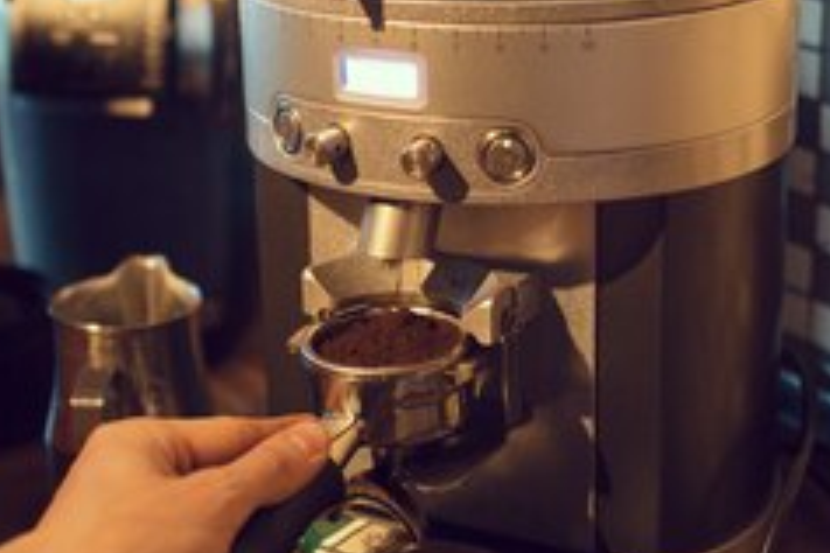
How far away from the viewer does the portafilter basket located at (393, 372) sit?

About 1.21 metres.

Range to pixel (390, 166)?

About 1.25 metres.

From the camera, how far is pixel (159, 393)?

About 1.39 metres.

Verify: pixel (372, 152) has smaller depth from the camera than pixel (828, 204).

Yes.

I need the actual distance from the portafilter basket located at (393, 372) to pixel (390, 166), not the on-screen one.

About 0.09 metres.

